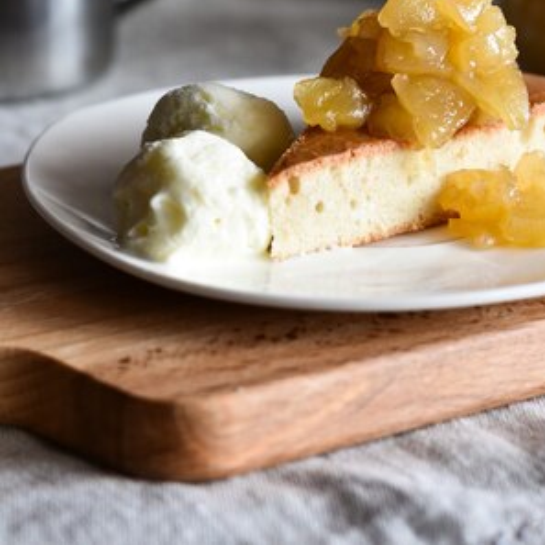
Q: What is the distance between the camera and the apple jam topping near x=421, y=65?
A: ~32.2 in
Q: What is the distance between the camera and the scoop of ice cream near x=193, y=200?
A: ~30.5 in
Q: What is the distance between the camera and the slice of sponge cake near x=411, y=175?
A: ~32.3 in
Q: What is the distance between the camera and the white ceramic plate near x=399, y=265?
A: ~31.4 in
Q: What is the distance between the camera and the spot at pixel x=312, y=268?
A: ~31.1 in
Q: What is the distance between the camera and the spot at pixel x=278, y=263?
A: ~31.1 in
